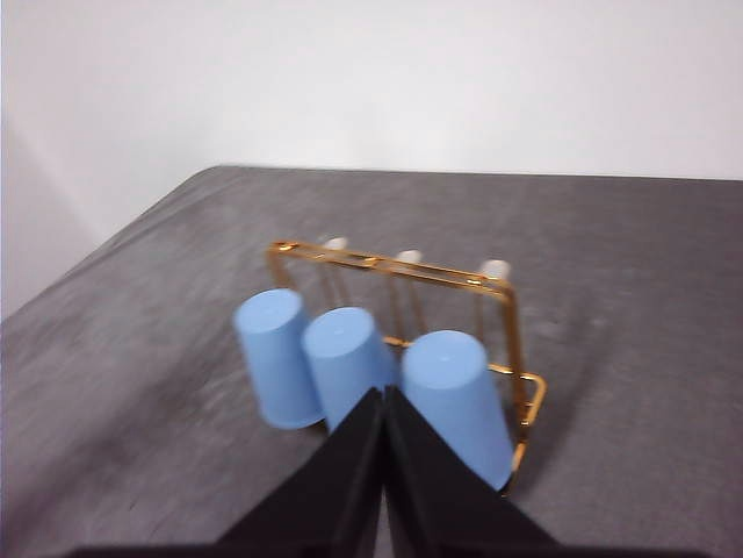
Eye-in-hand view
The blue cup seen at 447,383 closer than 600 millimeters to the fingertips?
Yes
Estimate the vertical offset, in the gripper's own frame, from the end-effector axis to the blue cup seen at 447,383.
115 millimeters down
